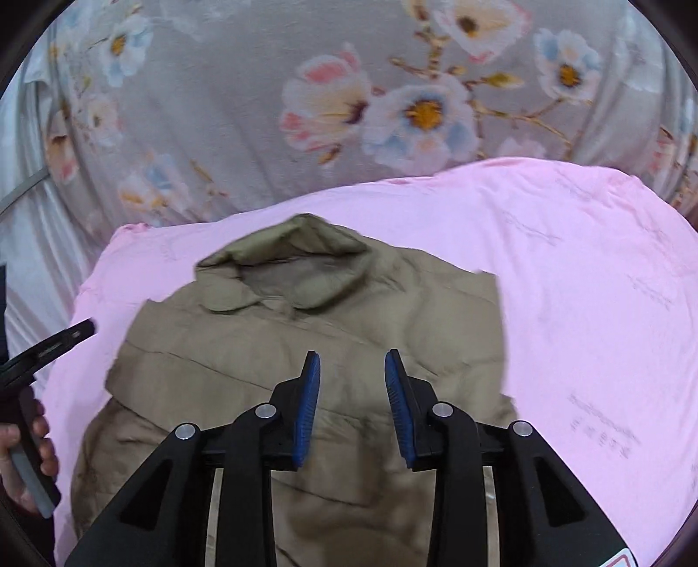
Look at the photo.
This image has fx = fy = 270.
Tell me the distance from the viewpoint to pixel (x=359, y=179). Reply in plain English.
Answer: 0.496 m, roughly.
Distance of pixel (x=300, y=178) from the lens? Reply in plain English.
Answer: That's 0.492 m.
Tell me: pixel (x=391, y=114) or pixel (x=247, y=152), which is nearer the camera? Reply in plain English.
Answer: It's pixel (x=391, y=114).
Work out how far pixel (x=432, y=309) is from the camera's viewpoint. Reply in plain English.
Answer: Its depth is about 0.240 m.
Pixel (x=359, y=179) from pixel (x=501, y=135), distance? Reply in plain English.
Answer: I'd say 0.292 m.
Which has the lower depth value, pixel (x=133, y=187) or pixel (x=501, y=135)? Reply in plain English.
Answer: Pixel (x=501, y=135) sits closer.
